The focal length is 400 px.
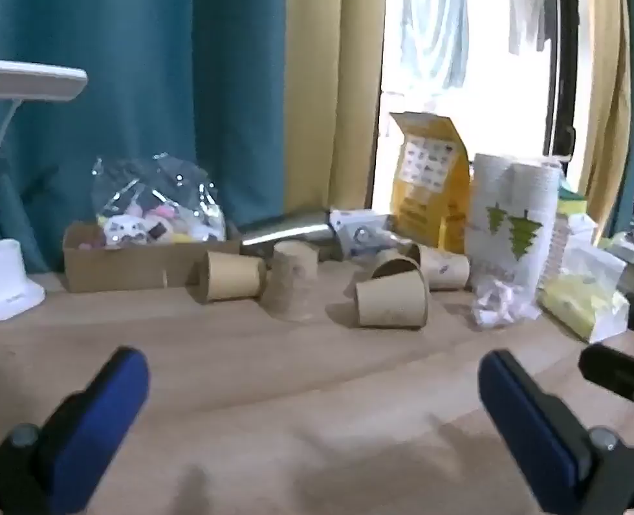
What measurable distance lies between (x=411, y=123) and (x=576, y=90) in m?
0.984

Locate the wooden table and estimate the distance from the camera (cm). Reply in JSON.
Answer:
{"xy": [250, 406], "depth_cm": 33.9}

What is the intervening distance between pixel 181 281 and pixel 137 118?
0.258 m

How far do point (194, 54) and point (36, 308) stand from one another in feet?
1.501

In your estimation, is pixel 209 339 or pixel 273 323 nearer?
pixel 209 339

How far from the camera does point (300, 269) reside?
0.485m

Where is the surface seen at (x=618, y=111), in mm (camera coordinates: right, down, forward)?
(1030, -484, 996)

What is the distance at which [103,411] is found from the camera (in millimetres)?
78

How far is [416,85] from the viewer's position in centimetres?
169.4

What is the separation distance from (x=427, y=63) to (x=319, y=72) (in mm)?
1300

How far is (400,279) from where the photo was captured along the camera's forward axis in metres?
0.477

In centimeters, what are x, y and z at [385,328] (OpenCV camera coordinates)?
(8.6, 8.9, 49.1)

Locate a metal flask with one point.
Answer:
(288, 231)

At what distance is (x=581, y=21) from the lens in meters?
1.003

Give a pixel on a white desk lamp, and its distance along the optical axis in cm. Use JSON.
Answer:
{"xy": [3, 282], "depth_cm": 41.1}

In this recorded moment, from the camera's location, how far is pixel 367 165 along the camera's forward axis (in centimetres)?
70.4

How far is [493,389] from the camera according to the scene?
0.326 feet

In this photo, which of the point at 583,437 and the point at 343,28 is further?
the point at 343,28

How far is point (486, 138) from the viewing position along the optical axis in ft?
5.978

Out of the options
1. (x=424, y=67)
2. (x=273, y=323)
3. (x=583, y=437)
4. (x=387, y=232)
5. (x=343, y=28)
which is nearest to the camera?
(x=583, y=437)

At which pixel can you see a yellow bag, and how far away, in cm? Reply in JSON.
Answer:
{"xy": [426, 186], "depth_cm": 63.6}
